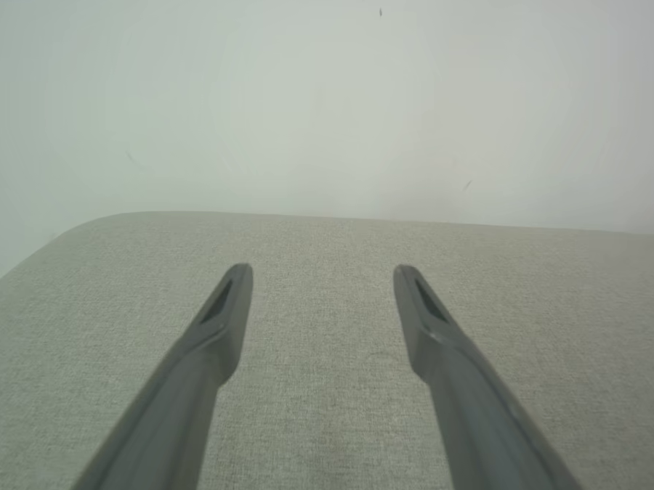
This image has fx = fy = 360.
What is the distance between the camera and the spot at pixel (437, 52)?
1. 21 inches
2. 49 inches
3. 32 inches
1.
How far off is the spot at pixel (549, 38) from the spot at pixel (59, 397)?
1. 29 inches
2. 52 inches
1.
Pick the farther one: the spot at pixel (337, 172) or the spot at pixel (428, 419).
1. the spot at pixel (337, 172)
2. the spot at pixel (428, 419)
1.
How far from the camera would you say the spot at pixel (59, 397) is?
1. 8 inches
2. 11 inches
1.
